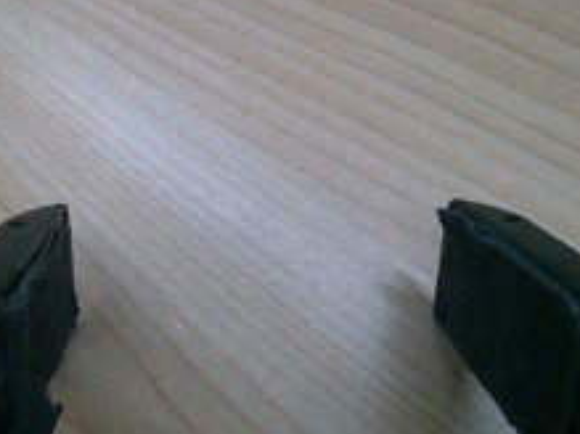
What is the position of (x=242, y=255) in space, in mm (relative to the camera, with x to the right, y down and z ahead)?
(-10, 7, 113)

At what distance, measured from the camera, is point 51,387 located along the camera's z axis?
9.5 centimetres

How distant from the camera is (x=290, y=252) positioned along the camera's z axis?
11.4 centimetres

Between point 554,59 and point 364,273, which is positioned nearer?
point 364,273

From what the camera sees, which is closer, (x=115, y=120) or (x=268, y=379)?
(x=268, y=379)

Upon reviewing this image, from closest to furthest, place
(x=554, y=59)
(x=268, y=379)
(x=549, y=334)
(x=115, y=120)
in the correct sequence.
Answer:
(x=549, y=334) → (x=268, y=379) → (x=115, y=120) → (x=554, y=59)

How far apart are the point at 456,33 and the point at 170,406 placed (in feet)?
0.369

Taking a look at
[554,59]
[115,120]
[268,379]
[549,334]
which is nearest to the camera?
[549,334]

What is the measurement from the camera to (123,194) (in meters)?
0.116

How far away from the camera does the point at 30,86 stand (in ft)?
0.413

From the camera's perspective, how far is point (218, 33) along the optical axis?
14.1cm

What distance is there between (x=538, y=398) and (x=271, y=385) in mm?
44

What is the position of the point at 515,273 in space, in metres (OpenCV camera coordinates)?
(0.028, 0.007, 0.077)

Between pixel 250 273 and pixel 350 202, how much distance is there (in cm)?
2.7

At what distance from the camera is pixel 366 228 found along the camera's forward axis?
0.119 metres

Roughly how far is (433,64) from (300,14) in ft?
0.114

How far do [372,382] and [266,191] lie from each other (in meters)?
0.042

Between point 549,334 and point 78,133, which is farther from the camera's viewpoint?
point 78,133

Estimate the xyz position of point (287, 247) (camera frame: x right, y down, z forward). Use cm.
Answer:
(-0.1, 0.6, 11.5)

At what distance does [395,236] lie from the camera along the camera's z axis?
119 millimetres

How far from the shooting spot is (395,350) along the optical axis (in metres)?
0.108

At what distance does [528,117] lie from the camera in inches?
5.45

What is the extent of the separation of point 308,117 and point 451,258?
2.07 inches
